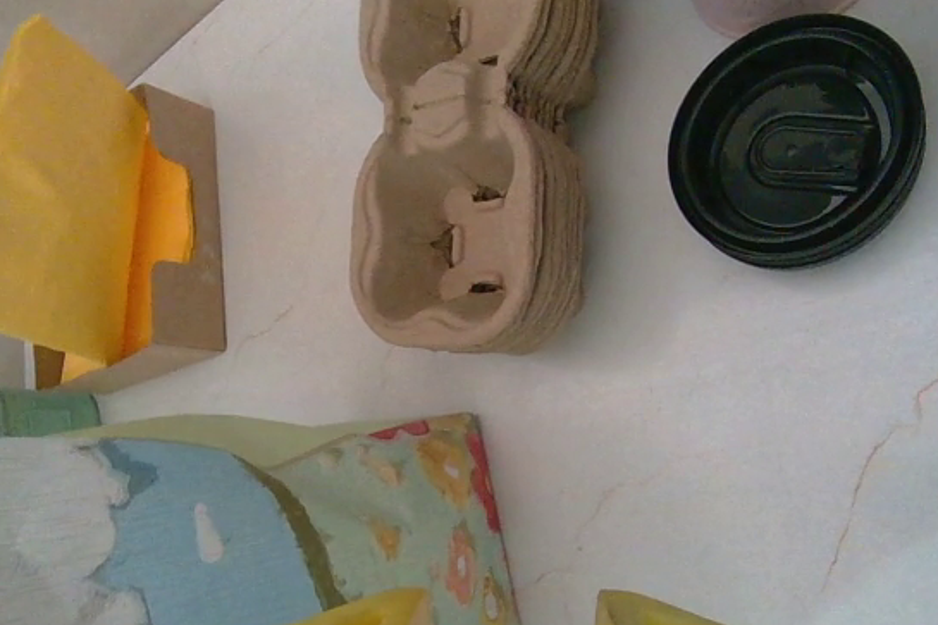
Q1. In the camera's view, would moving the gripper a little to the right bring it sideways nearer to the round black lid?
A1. yes

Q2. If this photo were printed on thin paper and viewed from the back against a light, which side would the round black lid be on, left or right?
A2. left

